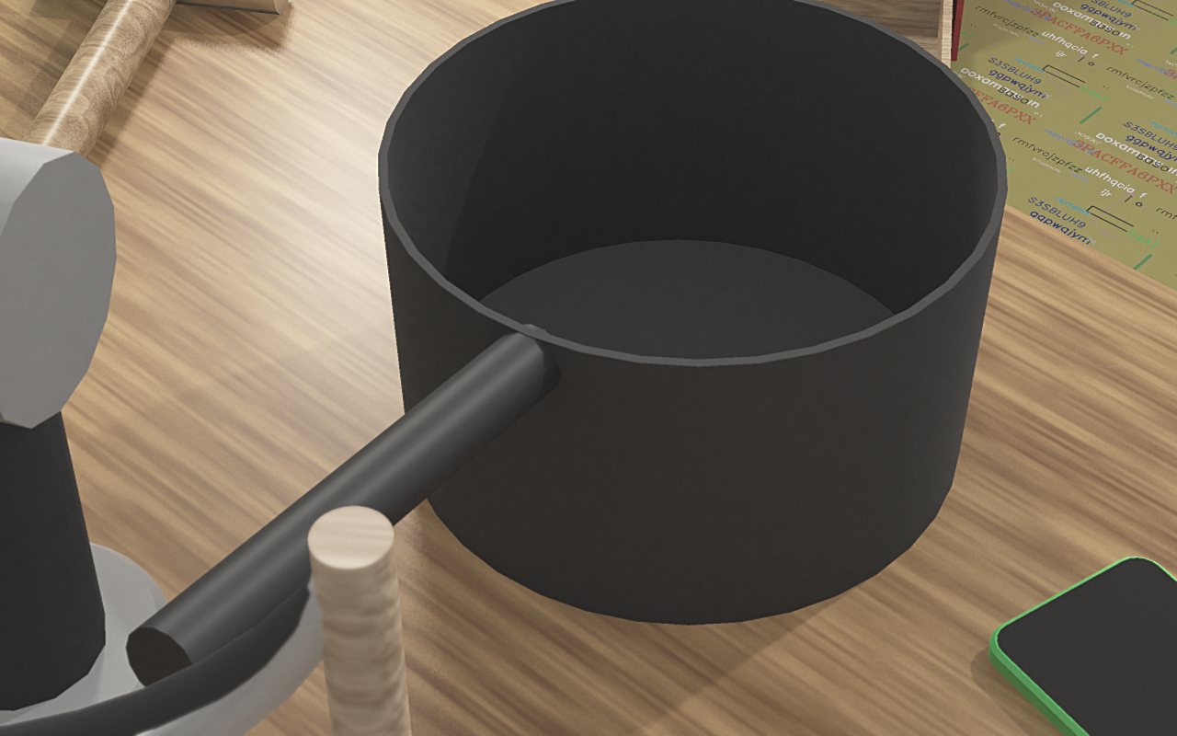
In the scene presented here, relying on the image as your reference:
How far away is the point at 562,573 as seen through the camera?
0.736 m

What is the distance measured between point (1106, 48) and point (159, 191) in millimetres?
1455

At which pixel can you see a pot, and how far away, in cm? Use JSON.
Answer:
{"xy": [667, 248], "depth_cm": 87.3}

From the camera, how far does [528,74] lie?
0.808 m

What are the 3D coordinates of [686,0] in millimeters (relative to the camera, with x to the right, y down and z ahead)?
(34, -129, 808)

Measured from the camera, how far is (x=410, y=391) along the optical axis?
29.68 inches

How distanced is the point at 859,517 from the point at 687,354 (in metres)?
0.125

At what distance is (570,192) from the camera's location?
85.2cm

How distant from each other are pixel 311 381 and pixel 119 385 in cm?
6.9

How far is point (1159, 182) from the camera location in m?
2.028

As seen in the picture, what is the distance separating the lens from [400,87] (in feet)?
3.145

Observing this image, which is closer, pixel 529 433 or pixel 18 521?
pixel 18 521

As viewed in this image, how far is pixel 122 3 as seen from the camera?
960 mm

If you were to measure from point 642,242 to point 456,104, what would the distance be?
0.118m

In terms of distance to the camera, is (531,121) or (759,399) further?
(531,121)

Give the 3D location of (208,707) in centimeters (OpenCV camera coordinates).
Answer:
(-7.3, 6.5, 44.1)

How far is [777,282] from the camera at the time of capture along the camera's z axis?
858mm

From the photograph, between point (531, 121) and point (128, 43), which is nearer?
point (531, 121)
